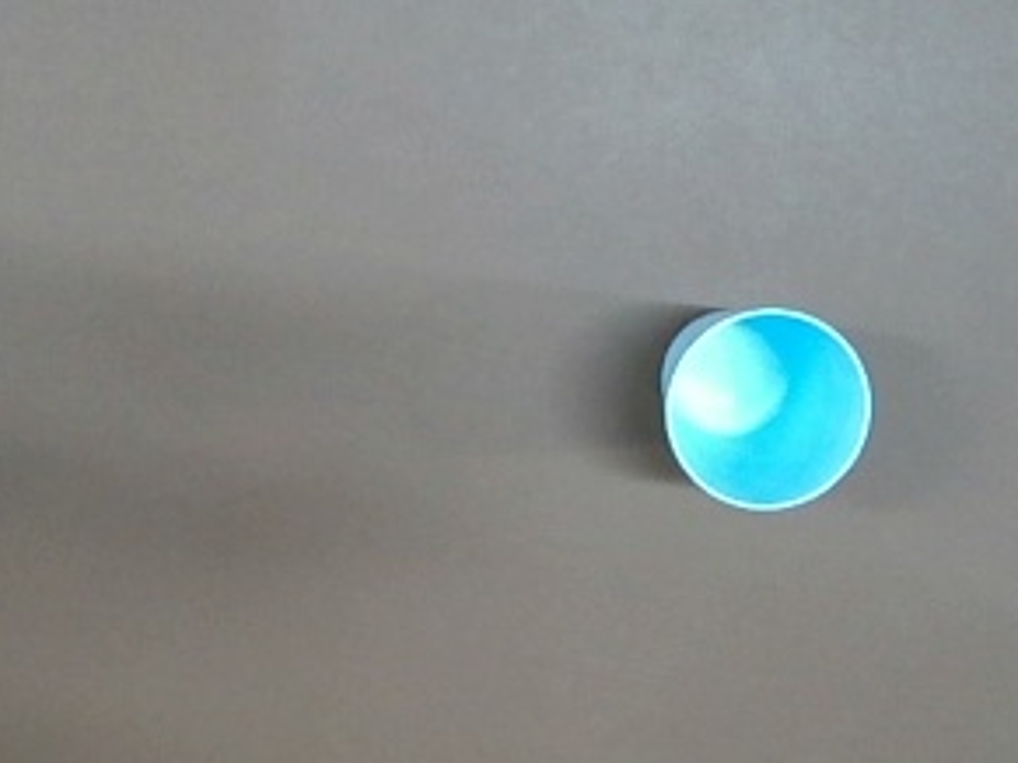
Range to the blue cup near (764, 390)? ~57.3 cm
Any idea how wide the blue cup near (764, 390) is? ~8.7 cm
